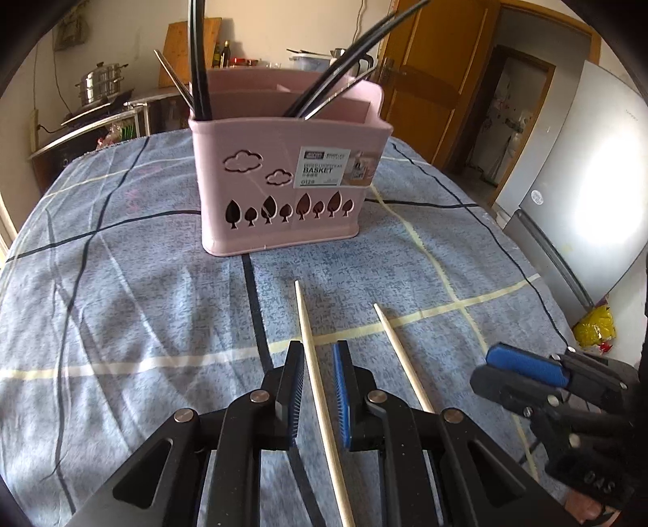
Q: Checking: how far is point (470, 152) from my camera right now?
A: 251.9 cm
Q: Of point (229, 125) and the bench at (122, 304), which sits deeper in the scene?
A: the bench at (122, 304)
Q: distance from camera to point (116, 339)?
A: 12.4 cm
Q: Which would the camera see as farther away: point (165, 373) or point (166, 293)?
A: point (166, 293)
